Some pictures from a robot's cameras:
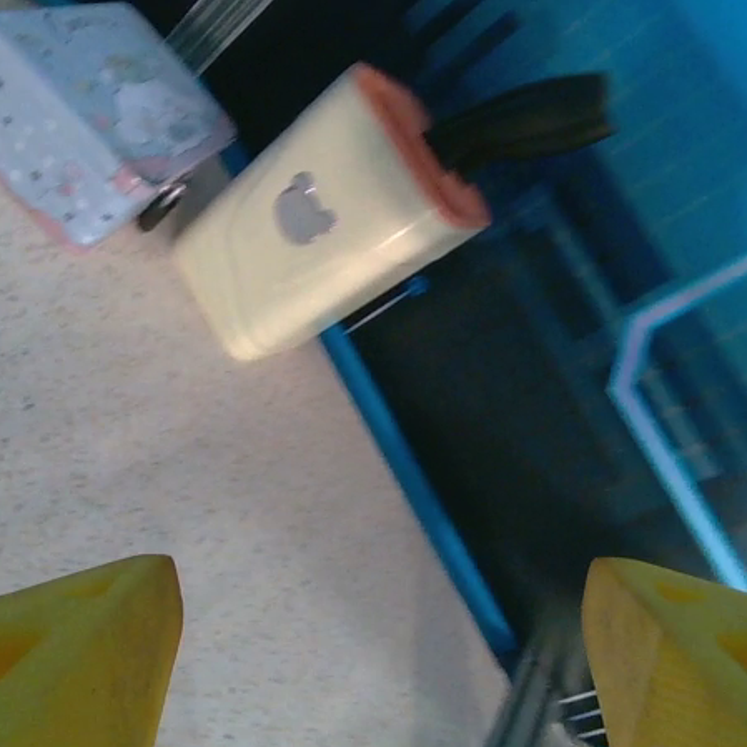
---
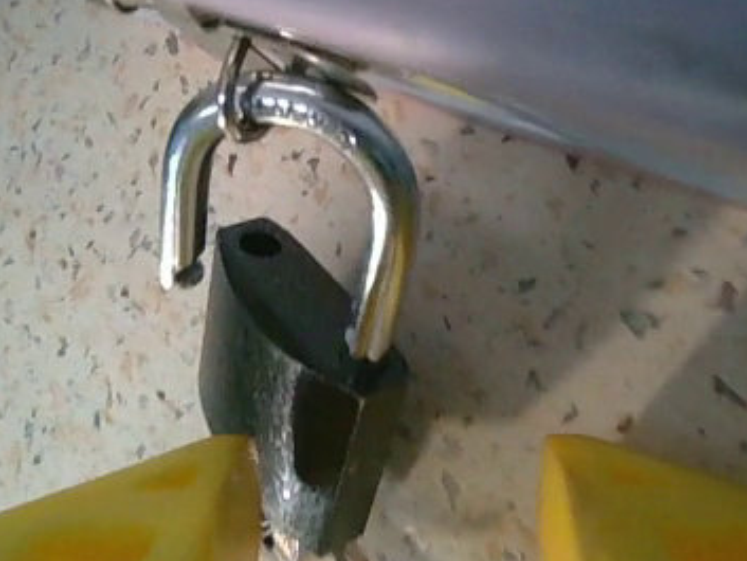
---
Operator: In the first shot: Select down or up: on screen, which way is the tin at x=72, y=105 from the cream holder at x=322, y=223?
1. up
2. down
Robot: 1.
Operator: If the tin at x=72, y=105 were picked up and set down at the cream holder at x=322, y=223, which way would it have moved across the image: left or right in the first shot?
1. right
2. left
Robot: 1.
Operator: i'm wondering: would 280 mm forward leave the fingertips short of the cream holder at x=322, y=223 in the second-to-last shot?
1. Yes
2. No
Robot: 1.
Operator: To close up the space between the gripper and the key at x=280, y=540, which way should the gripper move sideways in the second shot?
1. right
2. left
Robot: 2.
